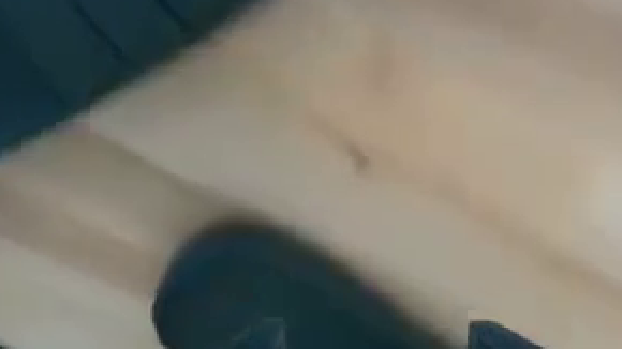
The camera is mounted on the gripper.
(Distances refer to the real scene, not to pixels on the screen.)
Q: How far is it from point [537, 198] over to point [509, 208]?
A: about 1.2 cm
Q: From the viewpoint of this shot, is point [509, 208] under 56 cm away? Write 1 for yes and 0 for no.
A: 1
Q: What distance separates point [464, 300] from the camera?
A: about 29.8 cm
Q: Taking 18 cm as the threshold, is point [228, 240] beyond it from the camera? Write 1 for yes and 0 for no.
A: 1
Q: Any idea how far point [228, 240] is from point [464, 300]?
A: about 10.5 cm
